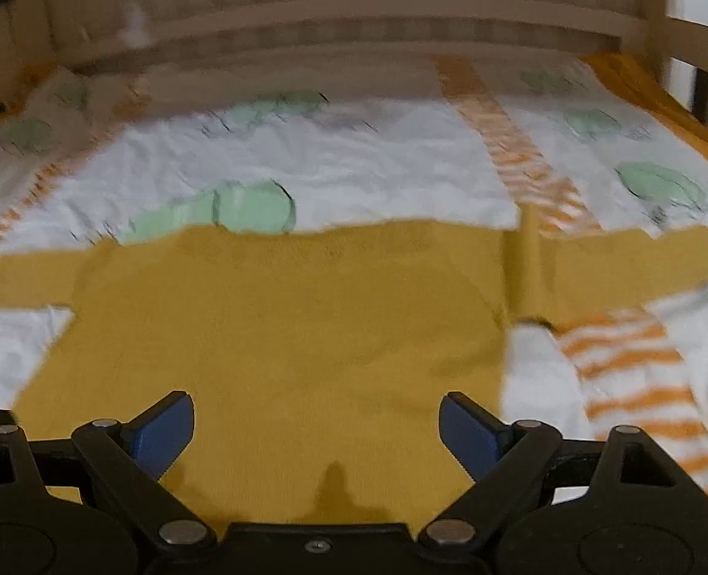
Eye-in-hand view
mustard-yellow knitted sweater (x, y) ... x=289, y=321
farther object (the spot at pixel x=561, y=221 | the spot at pixel x=13, y=103) ... the spot at pixel x=13, y=103
